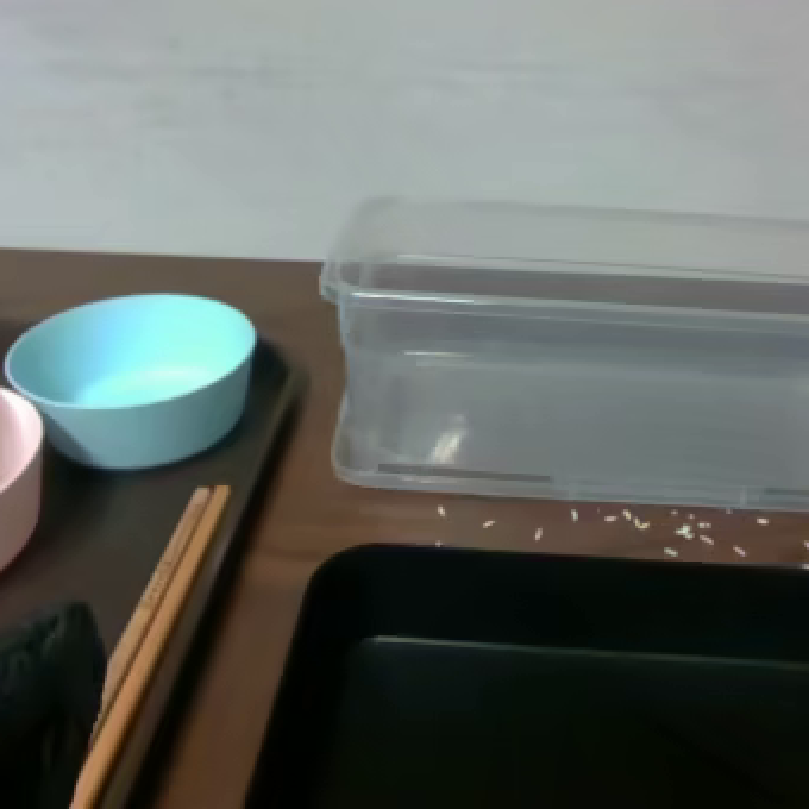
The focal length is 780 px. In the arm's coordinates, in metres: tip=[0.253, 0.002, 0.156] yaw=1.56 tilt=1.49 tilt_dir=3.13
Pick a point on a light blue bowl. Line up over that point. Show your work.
Light blue bowl: pixel (132, 367)
Spot straight below the gripper: below the picture
Gap right in the picture ≈ -0.187 m
Gap up in the picture ≈ 0.312 m
Picture right, in the arm's axes = (cos(yaw), sin(yaw)) = (cos(1.56), sin(1.56)) = (0.011, 1.000)
Picture up, in the arm's axes = (-sin(yaw), cos(yaw)) = (-1.000, 0.011)
Move = gap right × picture right + gap up × picture up = -0.187 × (0.011, 1.000) + 0.312 × (-1.000, 0.011) = (-0.314, -0.184) m
Target = tip + move = (0.253, 0.002) + (-0.314, -0.184) = (-0.061, -0.182) m
Length of the move = √((-0.314)² + (-0.184)²) = 0.364 m
Lined up to begin with (within 0.02 m)? 0.364 ≥ 0.02, so no
